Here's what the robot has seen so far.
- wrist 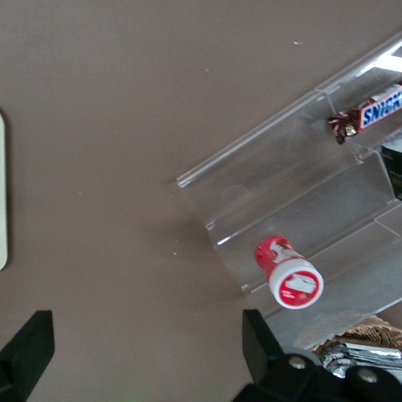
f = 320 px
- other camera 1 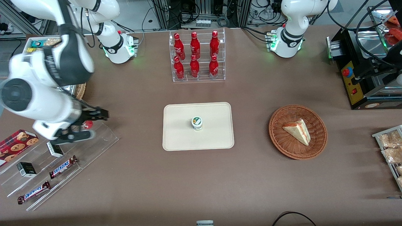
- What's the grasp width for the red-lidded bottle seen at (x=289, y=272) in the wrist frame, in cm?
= 5.2
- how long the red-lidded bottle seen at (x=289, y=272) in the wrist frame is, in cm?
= 9.3
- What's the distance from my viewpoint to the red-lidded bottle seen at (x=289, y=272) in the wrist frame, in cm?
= 33.9
